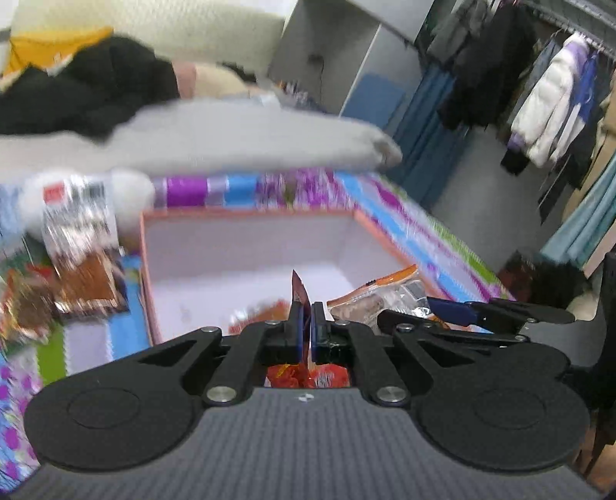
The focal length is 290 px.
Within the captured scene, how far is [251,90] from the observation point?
108.0cm

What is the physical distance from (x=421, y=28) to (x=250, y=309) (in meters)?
2.287

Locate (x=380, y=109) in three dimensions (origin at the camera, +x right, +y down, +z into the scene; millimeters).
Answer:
(455, -836, 1640)

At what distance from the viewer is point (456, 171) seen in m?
2.161

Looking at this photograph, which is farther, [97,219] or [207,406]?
[97,219]

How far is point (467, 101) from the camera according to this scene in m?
1.182

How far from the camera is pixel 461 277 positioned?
0.635m

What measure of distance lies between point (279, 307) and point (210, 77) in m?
0.982

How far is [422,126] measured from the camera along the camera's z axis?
7.185 ft

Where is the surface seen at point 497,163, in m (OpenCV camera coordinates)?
(1.483, -0.616, 1.837)

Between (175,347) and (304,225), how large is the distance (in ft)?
1.179

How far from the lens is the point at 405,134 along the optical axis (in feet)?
7.667

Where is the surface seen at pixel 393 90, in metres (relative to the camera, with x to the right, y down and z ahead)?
(0.529, -0.935, 1.558)

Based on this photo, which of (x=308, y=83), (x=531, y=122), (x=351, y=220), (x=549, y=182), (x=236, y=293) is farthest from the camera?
(x=308, y=83)

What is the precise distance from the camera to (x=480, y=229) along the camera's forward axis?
2.071 m

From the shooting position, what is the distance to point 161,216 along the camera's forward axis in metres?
0.299

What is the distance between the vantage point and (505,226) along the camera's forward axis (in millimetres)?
1879

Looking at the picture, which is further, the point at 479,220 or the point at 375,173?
the point at 479,220

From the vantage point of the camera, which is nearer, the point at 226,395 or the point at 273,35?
the point at 226,395

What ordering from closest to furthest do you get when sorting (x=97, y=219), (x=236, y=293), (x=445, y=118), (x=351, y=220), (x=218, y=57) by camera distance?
(x=97, y=219) < (x=236, y=293) < (x=351, y=220) < (x=445, y=118) < (x=218, y=57)

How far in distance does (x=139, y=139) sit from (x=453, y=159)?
89.38 inches

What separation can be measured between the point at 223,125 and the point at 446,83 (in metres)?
2.035

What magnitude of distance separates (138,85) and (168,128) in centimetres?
19.3
